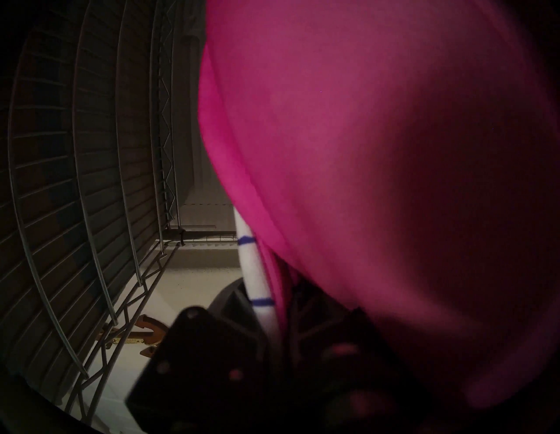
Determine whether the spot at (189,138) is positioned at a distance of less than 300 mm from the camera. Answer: No
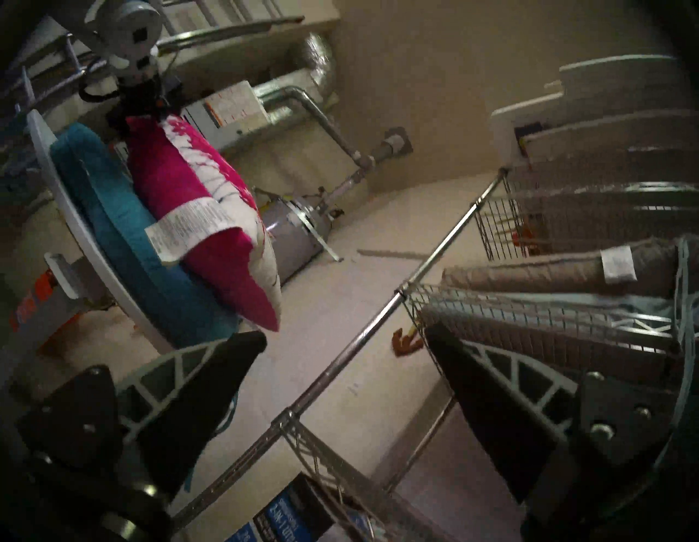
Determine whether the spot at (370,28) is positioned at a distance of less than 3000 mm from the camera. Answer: Yes
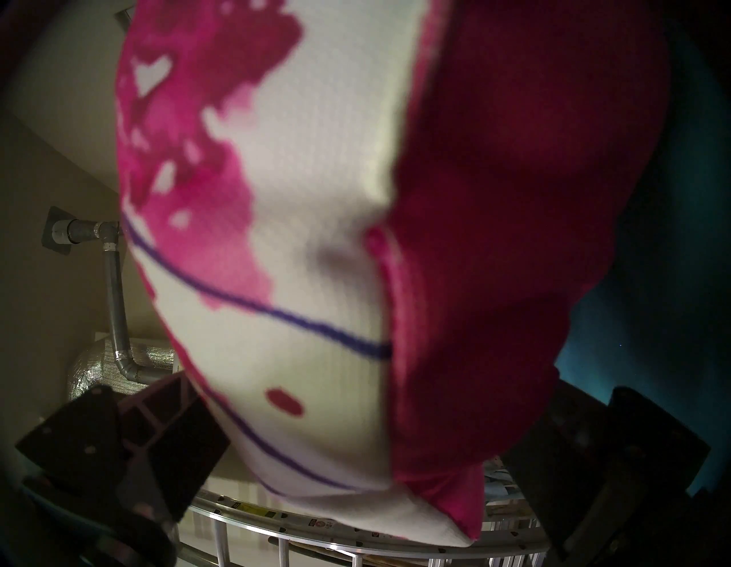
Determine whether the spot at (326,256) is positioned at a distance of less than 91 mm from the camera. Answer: Yes
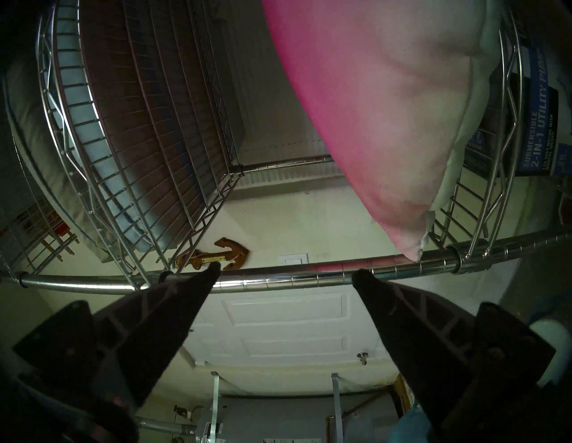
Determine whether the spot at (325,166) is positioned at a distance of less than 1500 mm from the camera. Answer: Yes
